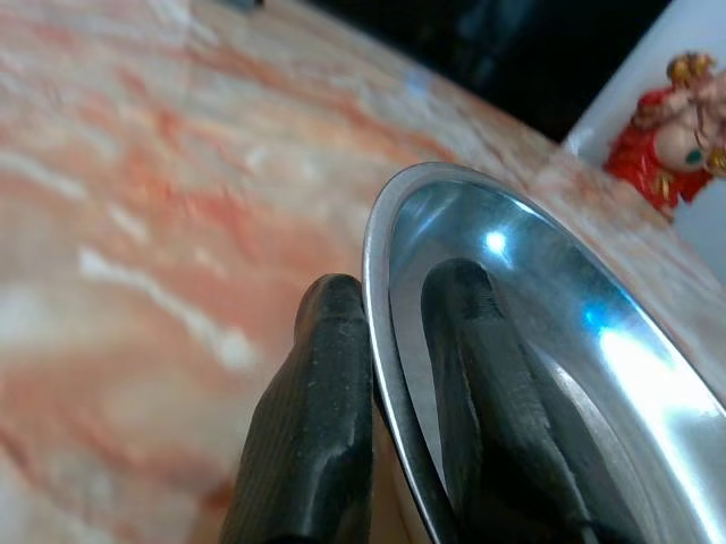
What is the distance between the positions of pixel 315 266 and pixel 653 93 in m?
1.28

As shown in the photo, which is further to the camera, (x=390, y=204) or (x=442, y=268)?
(x=390, y=204)

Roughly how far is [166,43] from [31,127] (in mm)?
174

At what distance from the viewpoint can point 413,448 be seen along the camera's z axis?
0.07m

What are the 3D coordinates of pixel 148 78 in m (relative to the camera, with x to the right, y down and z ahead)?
(-0.139, -0.121, 0.289)

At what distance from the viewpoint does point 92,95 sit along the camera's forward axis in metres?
0.25

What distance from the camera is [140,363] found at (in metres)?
0.15

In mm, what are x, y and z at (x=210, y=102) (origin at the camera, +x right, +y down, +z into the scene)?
(-104, -111, 303)

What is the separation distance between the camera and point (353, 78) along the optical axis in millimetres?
498

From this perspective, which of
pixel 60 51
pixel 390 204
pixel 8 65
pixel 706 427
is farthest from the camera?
pixel 60 51

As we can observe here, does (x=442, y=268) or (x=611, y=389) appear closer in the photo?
(x=442, y=268)

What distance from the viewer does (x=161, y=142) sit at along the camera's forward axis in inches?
9.58

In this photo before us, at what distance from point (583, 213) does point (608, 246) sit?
6.3 centimetres

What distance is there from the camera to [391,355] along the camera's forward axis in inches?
3.25

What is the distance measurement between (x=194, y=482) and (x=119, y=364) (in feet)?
0.15

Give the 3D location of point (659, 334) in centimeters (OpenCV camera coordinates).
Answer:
(13.0, 2.9, 20.3)

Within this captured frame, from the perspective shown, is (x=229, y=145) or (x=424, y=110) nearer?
(x=229, y=145)

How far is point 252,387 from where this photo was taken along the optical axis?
0.519ft

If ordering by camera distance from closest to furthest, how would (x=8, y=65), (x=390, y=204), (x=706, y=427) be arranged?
1. (x=390, y=204)
2. (x=706, y=427)
3. (x=8, y=65)

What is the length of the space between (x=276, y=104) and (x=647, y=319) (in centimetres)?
28.4

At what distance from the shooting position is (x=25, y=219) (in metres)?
0.17

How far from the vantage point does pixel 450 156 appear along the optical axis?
0.45m

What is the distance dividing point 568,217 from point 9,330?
0.48m
